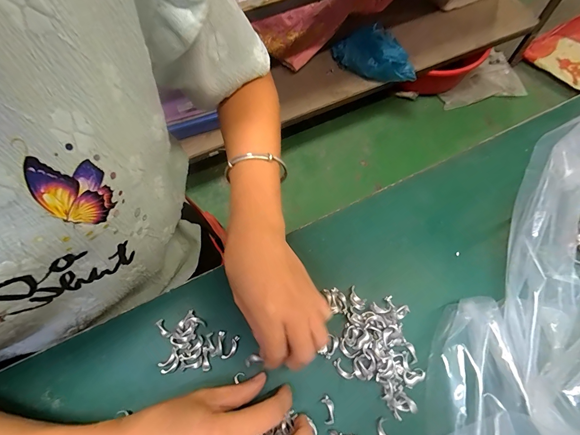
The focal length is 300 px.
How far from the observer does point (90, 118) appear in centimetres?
17.6

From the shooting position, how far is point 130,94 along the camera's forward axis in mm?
213

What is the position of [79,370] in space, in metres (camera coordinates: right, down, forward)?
(-0.189, 0.137, 0.270)

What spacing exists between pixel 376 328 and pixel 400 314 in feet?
0.089

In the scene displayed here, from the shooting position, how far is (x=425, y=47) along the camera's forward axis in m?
1.207

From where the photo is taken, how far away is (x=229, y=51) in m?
0.281

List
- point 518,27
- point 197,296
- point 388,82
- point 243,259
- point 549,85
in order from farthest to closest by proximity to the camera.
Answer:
point 549,85 → point 518,27 → point 388,82 → point 197,296 → point 243,259

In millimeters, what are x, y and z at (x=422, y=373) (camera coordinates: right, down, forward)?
(113, 133, 258)

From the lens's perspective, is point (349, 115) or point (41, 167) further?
point (349, 115)

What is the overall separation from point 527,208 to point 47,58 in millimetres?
334

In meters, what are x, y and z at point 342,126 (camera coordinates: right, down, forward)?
(0.214, -0.373, 1.235)

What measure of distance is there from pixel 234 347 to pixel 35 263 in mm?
161

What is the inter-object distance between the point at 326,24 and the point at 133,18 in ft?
3.571

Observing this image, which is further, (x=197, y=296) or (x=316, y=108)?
(x=316, y=108)

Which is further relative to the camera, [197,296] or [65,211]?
[197,296]

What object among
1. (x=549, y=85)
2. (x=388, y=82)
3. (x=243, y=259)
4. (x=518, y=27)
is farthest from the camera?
(x=549, y=85)

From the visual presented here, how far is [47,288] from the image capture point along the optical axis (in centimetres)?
21.8

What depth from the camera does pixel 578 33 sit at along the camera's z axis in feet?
4.366

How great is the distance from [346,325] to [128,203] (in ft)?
0.686

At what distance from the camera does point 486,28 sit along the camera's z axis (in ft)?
3.616

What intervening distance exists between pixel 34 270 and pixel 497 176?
429 mm

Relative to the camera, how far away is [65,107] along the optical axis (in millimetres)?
167

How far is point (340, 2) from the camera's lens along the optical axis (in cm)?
110.9
